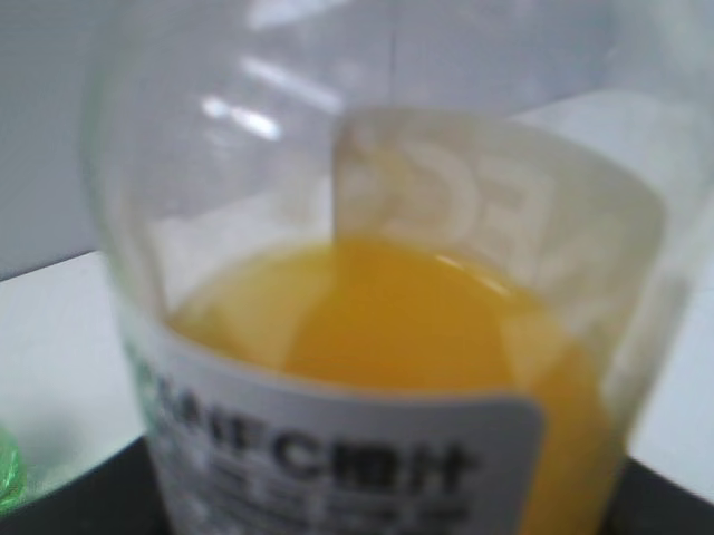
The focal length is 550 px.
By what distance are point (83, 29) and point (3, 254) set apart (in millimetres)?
145

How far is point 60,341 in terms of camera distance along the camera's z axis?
11.70 inches

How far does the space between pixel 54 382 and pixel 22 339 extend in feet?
0.159

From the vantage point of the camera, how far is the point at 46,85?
315 millimetres

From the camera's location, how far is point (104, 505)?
0.066 m

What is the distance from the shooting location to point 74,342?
0.296 meters

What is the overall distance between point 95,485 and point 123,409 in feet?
0.663

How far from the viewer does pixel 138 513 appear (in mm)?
64

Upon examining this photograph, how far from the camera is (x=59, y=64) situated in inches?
12.38

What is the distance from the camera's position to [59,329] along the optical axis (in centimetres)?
30.7

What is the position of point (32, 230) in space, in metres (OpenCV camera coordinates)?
(-0.205, -0.014, 0.346)

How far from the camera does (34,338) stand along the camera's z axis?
301 millimetres

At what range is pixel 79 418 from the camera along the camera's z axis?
0.249m

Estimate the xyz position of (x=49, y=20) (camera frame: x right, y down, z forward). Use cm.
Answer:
(-16.9, -12.7, 30.1)

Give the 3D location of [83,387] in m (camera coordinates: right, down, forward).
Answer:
(-0.133, 0.065, 0.266)
